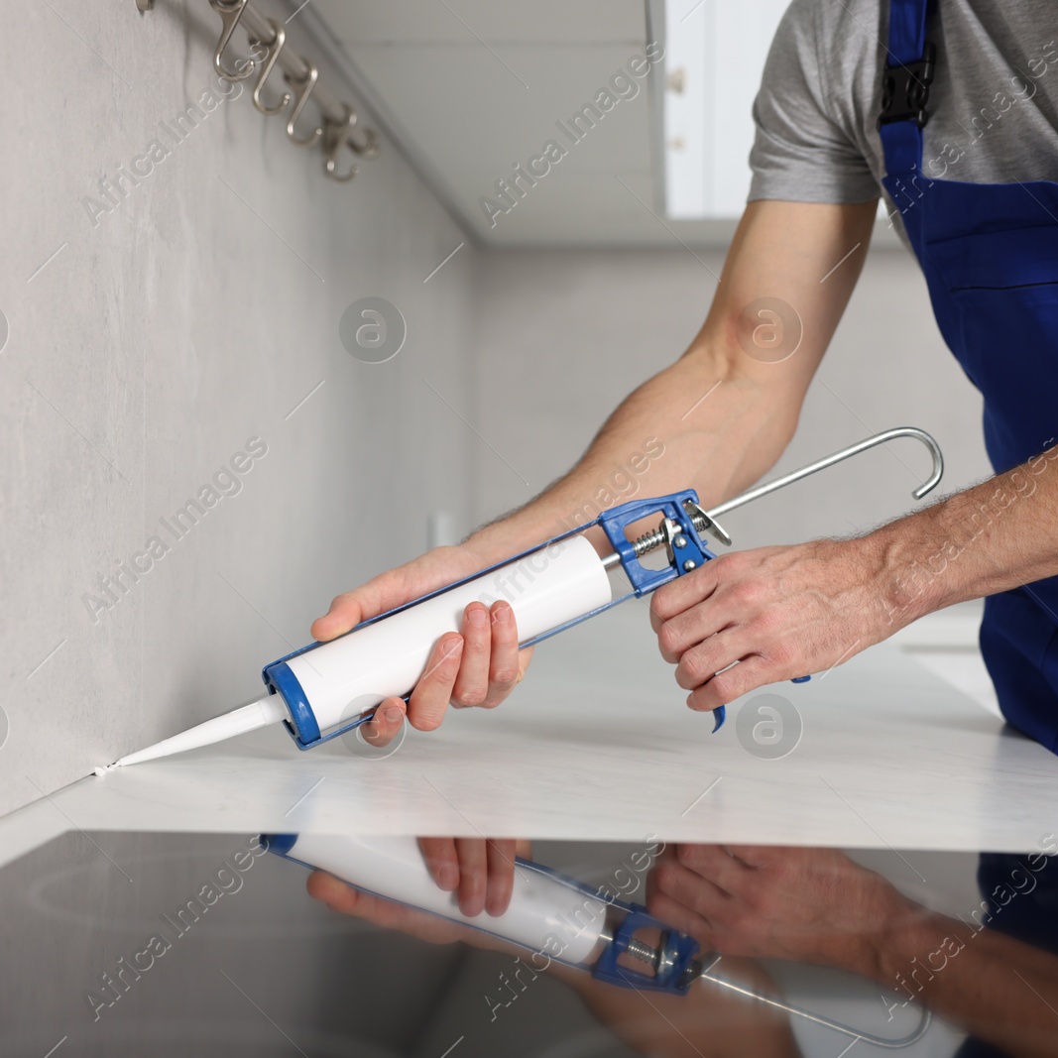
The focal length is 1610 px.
When point (24, 31) and the caulk gun plunger rod seen at (801, 475) are compared by distance to the camera, the closer is point (24, 31).
The caulking gun seen at (518, 579) appears at a camera distance of 0.912 metres.
Point (982, 153) has a depth from the camera of 1.063 metres.
Point (498, 592) sits 0.909 metres from the camera.
